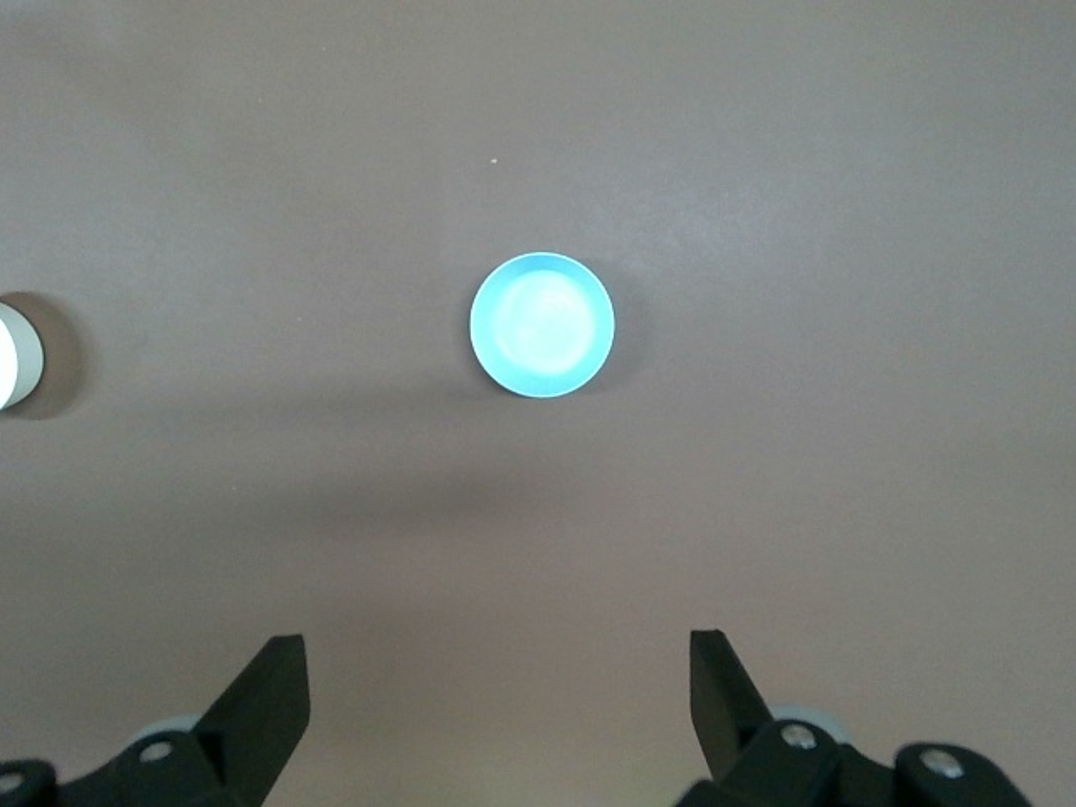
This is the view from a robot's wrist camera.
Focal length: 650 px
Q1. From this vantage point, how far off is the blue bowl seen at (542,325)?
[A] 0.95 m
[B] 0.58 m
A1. [B]

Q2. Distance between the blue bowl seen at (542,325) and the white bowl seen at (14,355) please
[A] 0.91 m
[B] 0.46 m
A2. [B]

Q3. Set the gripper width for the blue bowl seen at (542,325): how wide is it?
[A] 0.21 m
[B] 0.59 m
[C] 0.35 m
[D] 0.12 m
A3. [D]

